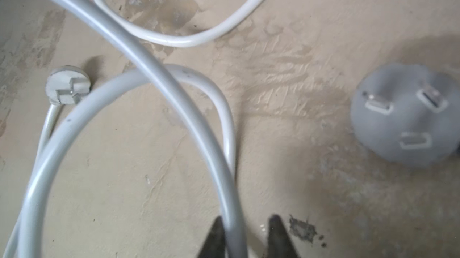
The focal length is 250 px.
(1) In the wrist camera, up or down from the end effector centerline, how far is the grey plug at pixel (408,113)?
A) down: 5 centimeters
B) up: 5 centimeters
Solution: B
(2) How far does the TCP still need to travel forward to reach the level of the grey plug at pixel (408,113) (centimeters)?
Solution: 1 centimeter.
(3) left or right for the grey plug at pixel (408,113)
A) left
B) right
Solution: B
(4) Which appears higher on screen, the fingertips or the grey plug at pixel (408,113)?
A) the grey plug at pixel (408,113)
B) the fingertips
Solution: A
